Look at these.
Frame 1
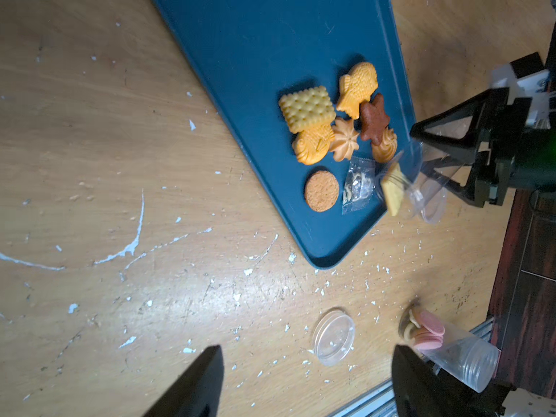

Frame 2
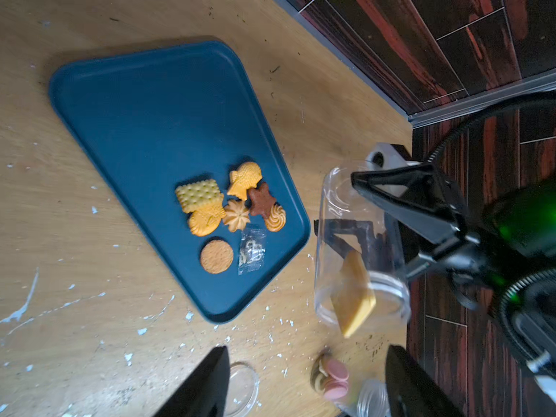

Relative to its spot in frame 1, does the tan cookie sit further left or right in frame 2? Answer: Left
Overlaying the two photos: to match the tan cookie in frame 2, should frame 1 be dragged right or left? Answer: Left
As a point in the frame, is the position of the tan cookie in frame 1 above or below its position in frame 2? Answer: Above
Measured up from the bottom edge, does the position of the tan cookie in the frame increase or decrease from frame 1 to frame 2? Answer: Decrease
